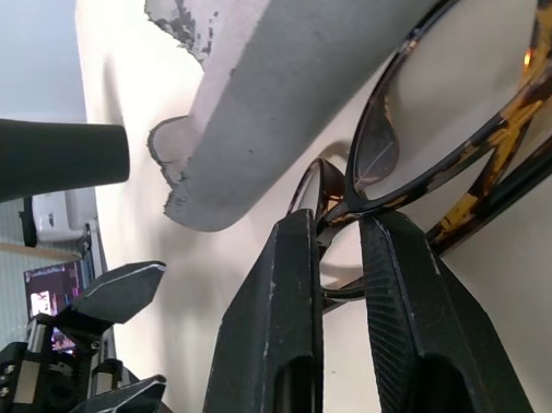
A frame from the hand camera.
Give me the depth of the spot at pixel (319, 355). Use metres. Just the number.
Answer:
0.061
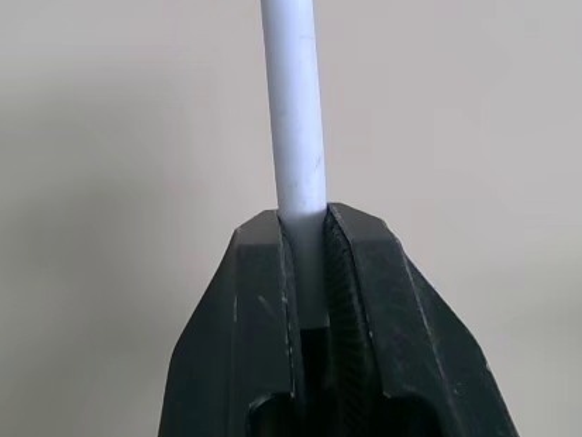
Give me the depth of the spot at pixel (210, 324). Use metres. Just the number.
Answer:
0.067
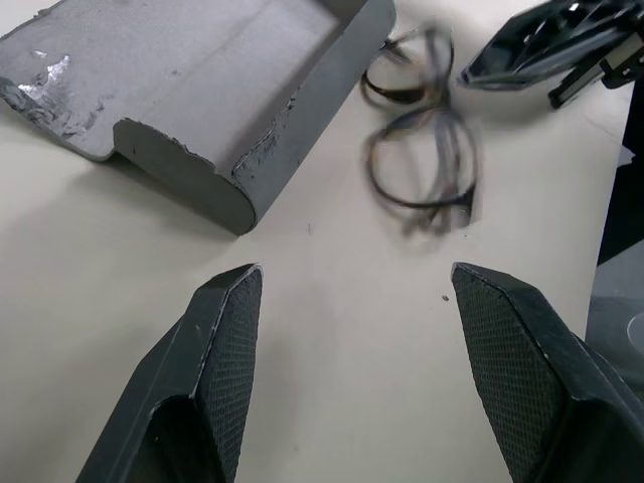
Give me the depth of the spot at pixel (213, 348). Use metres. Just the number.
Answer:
0.067
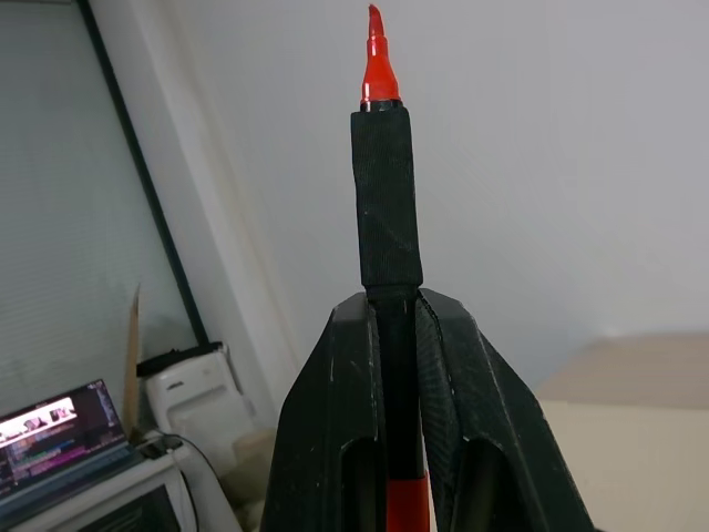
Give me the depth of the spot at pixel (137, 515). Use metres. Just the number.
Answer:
0.895
